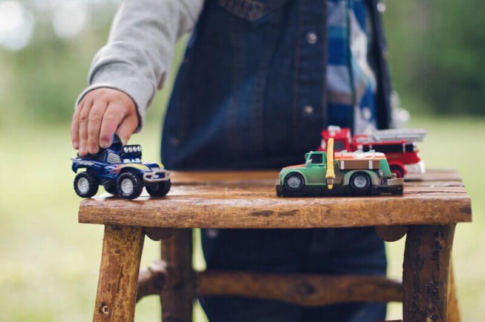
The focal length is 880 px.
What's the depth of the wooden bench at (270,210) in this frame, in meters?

0.772 m.

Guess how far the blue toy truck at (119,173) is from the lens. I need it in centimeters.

83.6 cm.

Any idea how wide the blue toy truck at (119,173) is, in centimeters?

5.5 cm.

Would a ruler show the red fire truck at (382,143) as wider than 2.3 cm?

Yes.

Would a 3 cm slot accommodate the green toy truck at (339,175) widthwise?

No.

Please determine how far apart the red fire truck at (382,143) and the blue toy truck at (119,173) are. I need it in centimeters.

26.9 cm.

